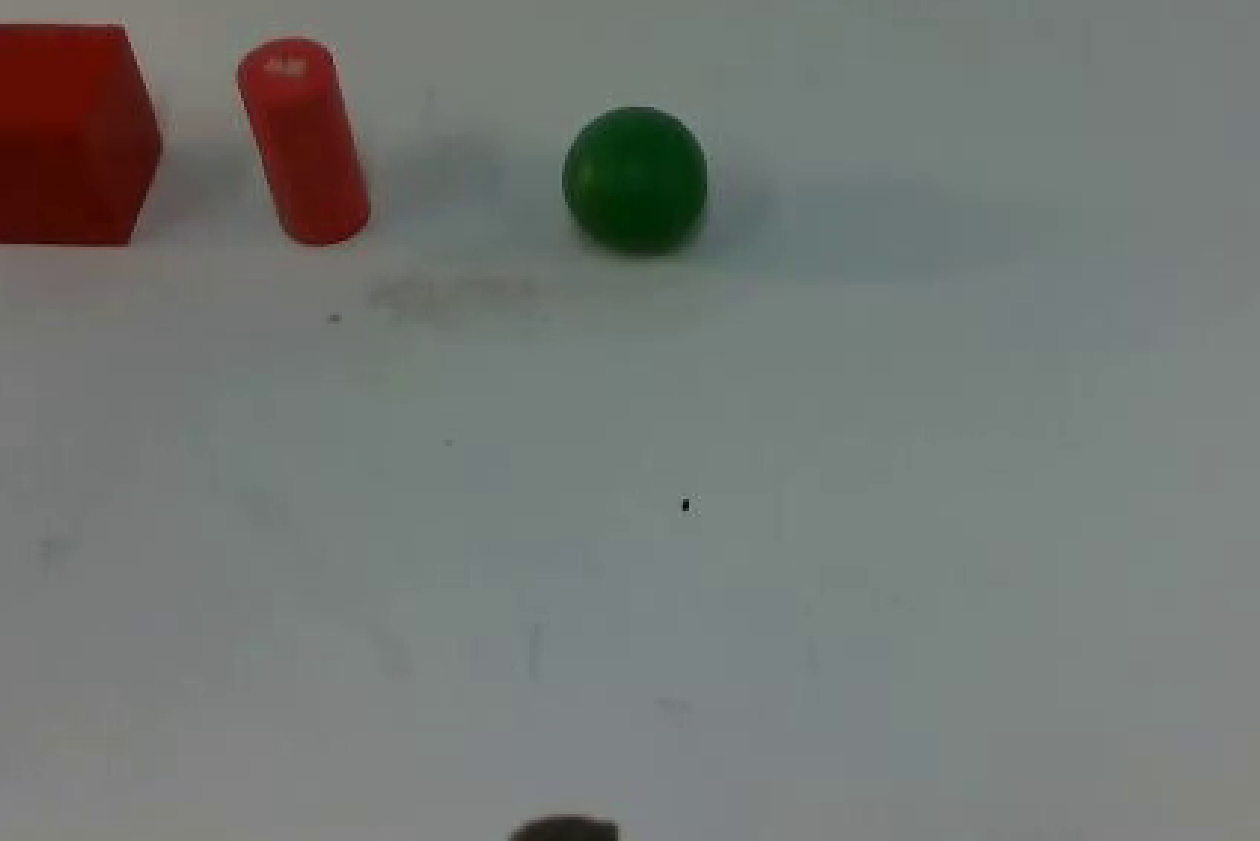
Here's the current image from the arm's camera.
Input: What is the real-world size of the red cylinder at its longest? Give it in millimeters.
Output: 64 mm
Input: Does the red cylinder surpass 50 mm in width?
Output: no
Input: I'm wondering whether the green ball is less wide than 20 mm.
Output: no
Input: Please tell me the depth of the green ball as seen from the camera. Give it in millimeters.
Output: 540 mm
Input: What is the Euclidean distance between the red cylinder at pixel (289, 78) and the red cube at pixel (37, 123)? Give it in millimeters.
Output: 78 mm
